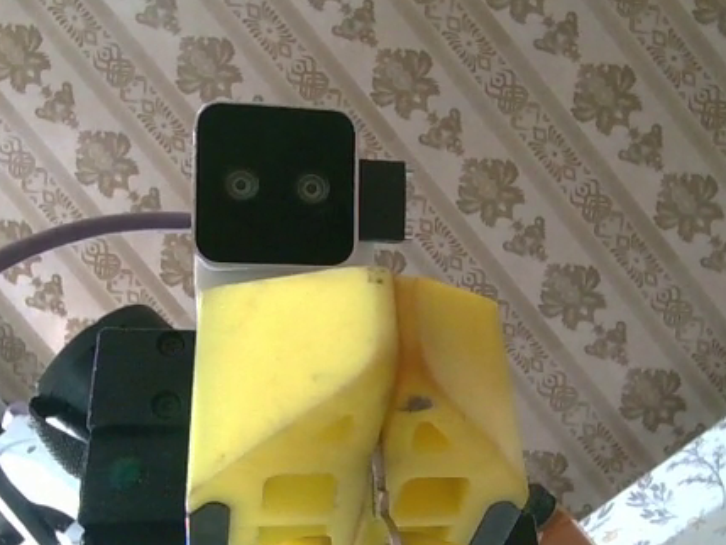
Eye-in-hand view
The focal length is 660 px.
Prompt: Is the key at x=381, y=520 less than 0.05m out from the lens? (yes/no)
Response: No

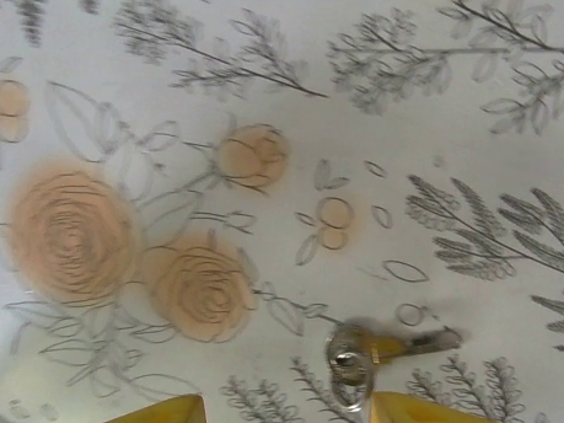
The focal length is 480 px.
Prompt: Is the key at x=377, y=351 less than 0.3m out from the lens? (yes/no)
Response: Yes

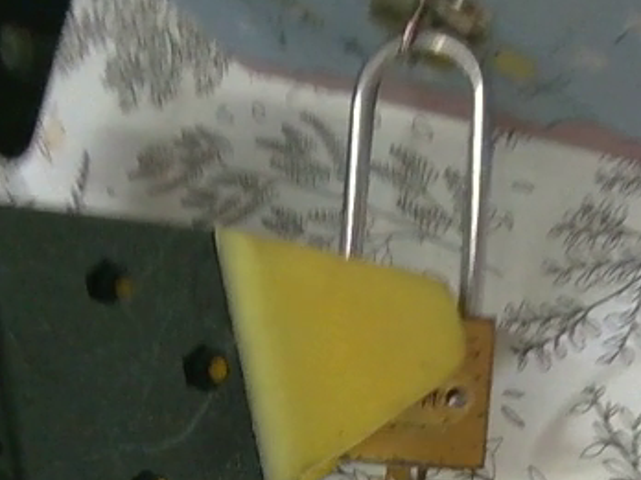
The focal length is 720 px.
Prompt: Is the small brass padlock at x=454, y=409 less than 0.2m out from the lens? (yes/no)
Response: Yes

